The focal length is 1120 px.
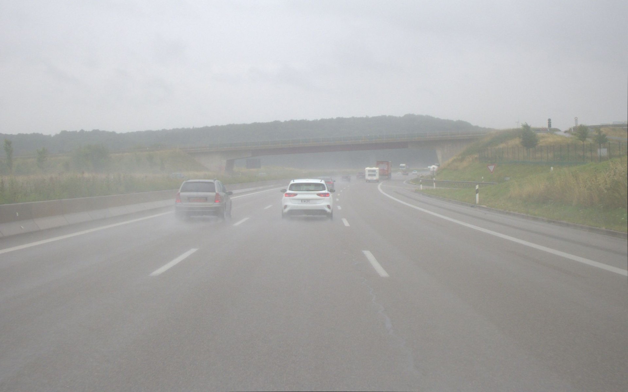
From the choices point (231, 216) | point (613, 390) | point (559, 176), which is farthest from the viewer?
point (559, 176)

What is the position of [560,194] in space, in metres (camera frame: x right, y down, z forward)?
(12.06, 0.11, 54.49)

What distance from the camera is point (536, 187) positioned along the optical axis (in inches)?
2438

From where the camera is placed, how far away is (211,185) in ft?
118

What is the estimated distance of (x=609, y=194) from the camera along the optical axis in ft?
144

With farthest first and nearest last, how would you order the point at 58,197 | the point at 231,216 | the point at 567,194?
the point at 567,194
the point at 231,216
the point at 58,197

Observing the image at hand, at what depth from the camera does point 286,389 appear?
801cm

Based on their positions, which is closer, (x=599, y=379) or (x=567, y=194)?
(x=599, y=379)

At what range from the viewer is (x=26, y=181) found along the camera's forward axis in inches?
1211

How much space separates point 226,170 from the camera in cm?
3605

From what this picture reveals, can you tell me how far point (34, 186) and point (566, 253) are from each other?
16.5m

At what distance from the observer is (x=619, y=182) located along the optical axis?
41.7 meters

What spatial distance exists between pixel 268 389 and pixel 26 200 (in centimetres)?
2359

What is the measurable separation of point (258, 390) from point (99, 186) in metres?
33.0

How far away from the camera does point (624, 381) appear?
8.53 metres

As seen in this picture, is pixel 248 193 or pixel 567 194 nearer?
pixel 248 193

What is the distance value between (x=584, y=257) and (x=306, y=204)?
16976 mm

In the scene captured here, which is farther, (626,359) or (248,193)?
(248,193)

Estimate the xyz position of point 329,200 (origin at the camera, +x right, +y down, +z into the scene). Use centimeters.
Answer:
(59, 27, 3743)

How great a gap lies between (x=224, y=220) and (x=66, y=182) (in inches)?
201

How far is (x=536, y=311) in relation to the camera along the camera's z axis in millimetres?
12681

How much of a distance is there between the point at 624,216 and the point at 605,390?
27.1 m

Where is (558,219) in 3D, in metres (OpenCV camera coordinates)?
(8.58, 0.94, 38.95)
